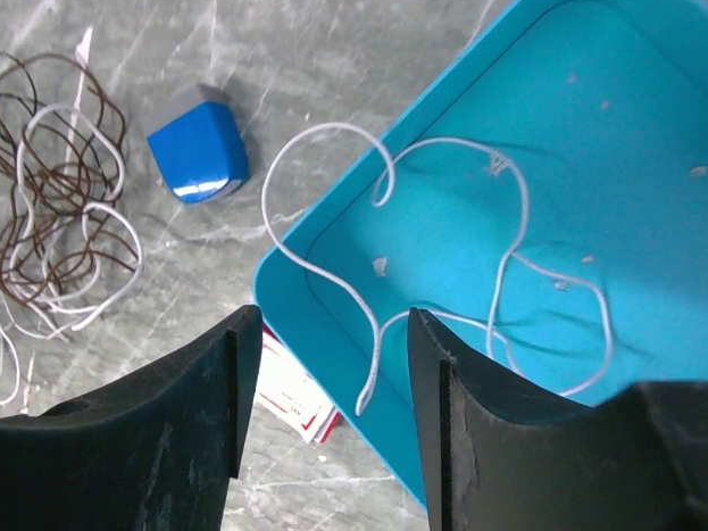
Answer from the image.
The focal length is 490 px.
Query: Suppose the teal tray seen at (660, 133) gets bumped rightward in the photo. Does that move it toward the centre?
Result: no
Query: Would pushing the small blue block seen at (192, 132) toward the gripper mean moving it rightward in the camera's view?
Result: yes
